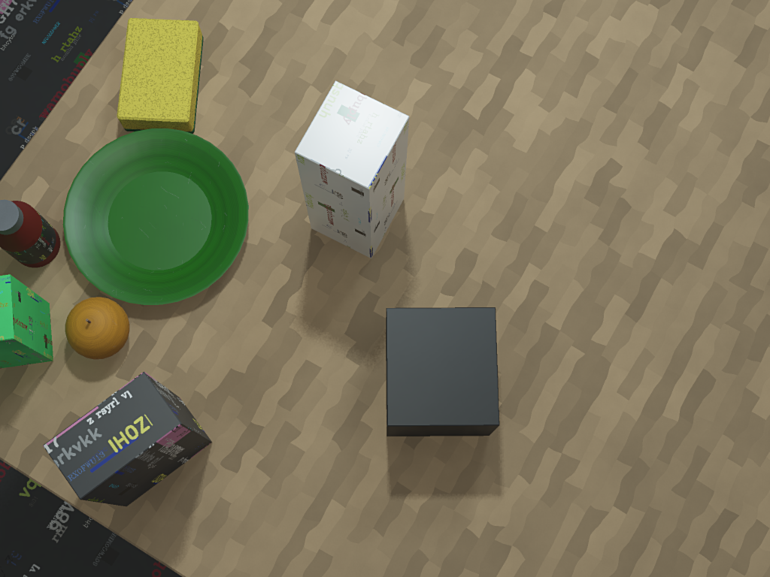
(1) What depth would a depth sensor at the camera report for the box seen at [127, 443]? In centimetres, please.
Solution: around 85.0cm
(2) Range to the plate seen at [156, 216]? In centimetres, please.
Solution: around 106.0cm
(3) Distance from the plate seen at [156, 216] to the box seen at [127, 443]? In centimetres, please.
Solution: around 29.0cm
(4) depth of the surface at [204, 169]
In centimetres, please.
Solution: around 106.5cm
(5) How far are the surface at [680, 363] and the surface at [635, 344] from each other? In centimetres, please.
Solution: around 4.7cm
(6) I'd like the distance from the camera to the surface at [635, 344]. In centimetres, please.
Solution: around 103.5cm
